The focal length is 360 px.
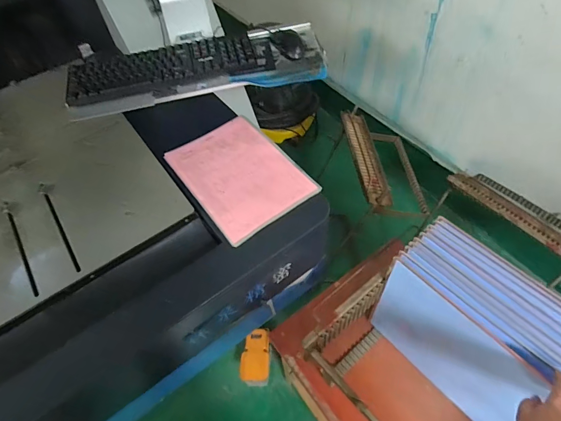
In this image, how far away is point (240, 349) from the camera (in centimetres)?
131.2

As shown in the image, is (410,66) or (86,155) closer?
(86,155)

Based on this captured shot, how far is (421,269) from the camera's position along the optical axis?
0.616 meters

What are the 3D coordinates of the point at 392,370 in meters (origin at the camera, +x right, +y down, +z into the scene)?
(0.275, 0.392, 0.875)

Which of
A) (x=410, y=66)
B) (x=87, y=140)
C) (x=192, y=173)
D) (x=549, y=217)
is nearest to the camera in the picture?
(x=192, y=173)

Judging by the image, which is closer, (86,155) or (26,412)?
(26,412)

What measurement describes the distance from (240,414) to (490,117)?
4.504 ft

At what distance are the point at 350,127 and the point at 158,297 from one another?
31.03 inches

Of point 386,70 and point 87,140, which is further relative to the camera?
point 386,70

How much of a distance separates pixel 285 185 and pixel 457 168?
1.018 metres

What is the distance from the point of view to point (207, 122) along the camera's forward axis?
0.859m

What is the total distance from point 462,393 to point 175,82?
89.8cm

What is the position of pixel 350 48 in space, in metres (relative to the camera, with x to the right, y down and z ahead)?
(0.328, -0.759, 1.673)

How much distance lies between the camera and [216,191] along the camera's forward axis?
0.753 m

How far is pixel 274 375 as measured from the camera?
4.221ft

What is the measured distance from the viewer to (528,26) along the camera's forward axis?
1038 mm

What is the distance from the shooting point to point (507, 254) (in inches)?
59.37

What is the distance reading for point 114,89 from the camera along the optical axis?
2.585 ft

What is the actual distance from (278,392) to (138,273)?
0.837m

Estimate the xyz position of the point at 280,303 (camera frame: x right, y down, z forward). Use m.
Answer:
(0.001, 0.227, 0.868)

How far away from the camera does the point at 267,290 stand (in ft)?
2.488

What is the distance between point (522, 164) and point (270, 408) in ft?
4.031

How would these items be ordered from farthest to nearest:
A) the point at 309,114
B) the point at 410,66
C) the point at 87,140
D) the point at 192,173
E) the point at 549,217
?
1. the point at 309,114
2. the point at 410,66
3. the point at 549,217
4. the point at 87,140
5. the point at 192,173
